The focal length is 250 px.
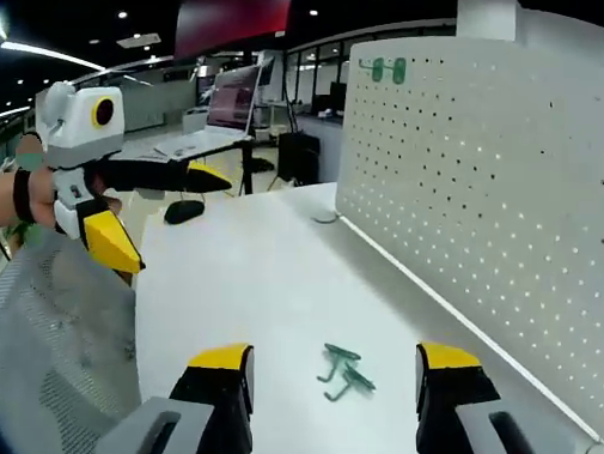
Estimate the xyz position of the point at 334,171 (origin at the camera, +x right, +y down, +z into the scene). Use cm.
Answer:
(32.6, -56.8, 254.9)

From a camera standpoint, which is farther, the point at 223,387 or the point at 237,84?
the point at 237,84

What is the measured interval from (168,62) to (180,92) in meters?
0.872

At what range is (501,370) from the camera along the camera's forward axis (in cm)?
20.7

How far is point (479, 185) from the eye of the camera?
0.793 feet

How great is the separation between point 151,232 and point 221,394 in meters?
0.509

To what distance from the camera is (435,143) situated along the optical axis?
0.288 m

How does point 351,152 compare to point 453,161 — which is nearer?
point 453,161

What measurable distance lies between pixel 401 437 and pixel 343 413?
0.211 feet

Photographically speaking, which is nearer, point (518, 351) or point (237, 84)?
point (518, 351)

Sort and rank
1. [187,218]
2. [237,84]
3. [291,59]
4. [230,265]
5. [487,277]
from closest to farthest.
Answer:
[487,277] → [230,265] → [187,218] → [237,84] → [291,59]

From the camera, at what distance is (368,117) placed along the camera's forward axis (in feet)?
1.310

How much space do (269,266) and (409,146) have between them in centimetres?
28.6

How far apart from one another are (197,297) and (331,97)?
2.880 m

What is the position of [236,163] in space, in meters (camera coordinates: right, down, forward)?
(-0.978, -0.920, 3.546)

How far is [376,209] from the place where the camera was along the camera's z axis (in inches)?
17.09

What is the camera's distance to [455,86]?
0.769ft

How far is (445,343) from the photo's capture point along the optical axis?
0.263m

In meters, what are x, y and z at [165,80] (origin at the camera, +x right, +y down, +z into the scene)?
(-3.227, -3.274, 4.452)

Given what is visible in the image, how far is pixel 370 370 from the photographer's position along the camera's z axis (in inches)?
9.52

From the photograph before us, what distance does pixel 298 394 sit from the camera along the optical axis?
0.219 metres

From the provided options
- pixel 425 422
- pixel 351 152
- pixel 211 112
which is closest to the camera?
pixel 425 422

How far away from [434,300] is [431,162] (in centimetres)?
20.5
